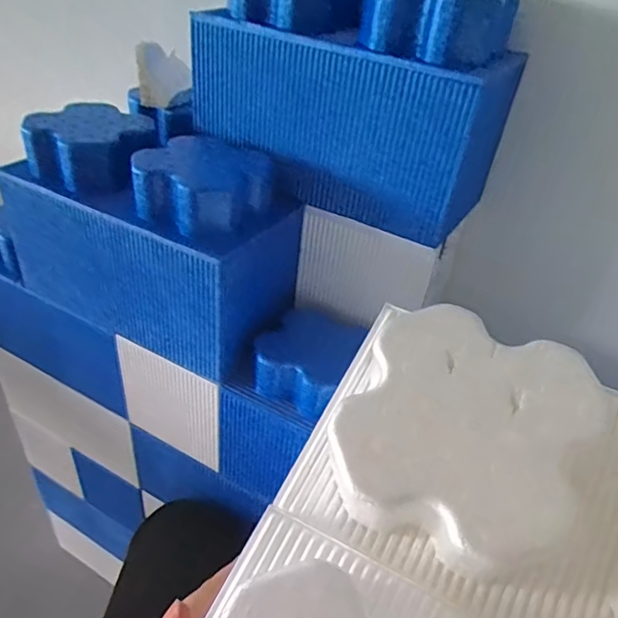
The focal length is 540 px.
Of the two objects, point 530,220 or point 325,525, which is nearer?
point 325,525

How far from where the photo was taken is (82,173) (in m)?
0.575

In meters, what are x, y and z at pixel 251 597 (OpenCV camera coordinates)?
(-0.024, 0.117, 0.204)

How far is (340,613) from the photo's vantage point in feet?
0.651

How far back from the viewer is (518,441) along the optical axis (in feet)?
0.811

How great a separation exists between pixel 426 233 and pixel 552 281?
22.7cm

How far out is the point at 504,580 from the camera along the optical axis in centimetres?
25.5

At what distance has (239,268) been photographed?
538mm

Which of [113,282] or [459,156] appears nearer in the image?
[459,156]

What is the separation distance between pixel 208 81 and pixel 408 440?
0.478m

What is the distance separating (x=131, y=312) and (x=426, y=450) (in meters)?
0.452

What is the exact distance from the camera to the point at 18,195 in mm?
595

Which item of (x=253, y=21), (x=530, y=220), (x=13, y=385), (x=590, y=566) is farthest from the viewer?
(x=13, y=385)

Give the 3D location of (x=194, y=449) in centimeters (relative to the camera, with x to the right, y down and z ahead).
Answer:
(-16.1, 19.9, 73.0)

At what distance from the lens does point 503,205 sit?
66.5 centimetres

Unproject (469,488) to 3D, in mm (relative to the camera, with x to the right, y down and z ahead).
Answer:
(72, 81, 236)

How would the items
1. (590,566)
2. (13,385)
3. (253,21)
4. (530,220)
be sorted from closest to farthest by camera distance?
(590,566) → (253,21) → (530,220) → (13,385)

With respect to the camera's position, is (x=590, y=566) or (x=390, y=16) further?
(x=390, y=16)

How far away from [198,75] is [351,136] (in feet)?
0.594

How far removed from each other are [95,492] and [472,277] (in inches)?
29.84

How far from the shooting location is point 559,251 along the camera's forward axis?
0.661m

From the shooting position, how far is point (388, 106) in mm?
513

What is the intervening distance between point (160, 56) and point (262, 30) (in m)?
0.160
